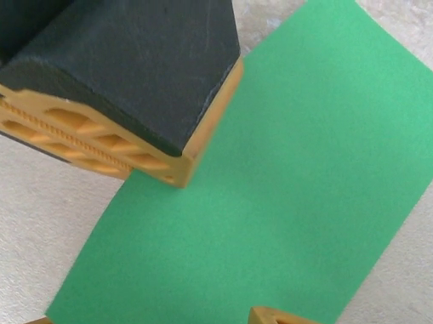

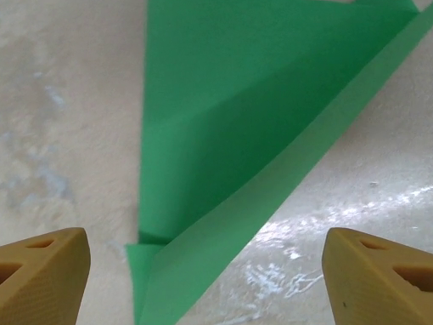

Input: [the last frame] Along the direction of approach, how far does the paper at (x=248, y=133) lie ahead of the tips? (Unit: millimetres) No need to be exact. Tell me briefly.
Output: I'd say 41 mm.
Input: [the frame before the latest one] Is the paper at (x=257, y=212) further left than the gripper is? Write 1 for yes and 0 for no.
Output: 0
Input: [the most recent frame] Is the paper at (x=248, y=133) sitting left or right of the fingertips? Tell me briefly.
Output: From what I can see, right.
